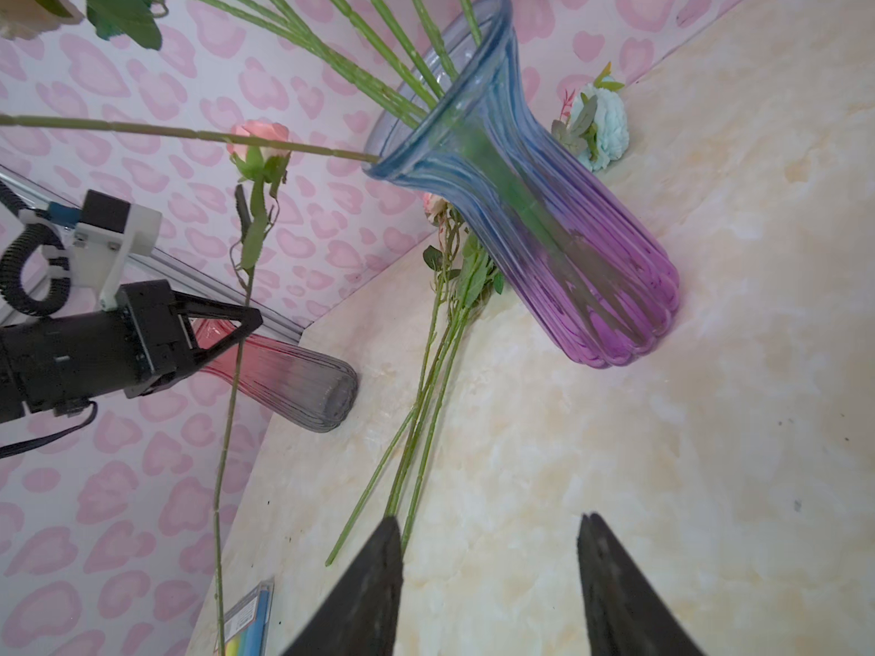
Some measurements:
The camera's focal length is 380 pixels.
to point at the purple-blue vase @ column 589, row 272 how must the gripper move in left right and up down
right: 6.5 centimeters / up: 0.9 centimeters
Measured only along the gripper's pointing direction, how far away from the fingertips is the purple-blue vase @ column 589, row 272?
15.7 centimeters
